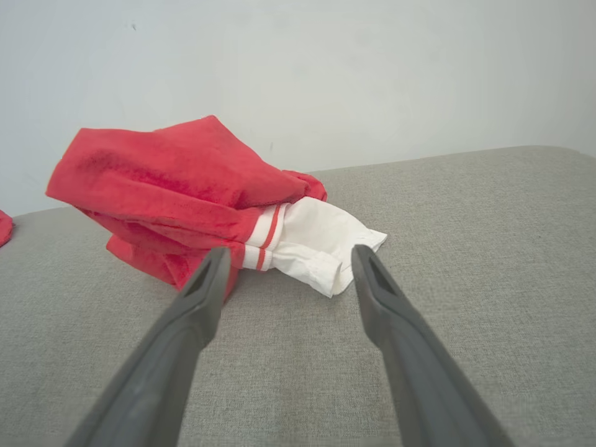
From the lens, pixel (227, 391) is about 19 cm away.
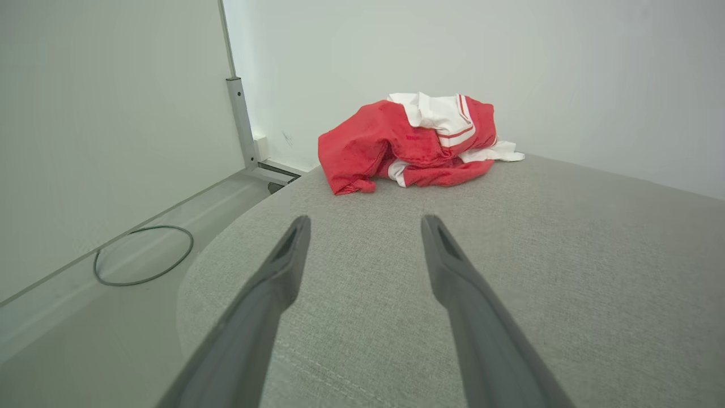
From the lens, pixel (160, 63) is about 68 cm away.
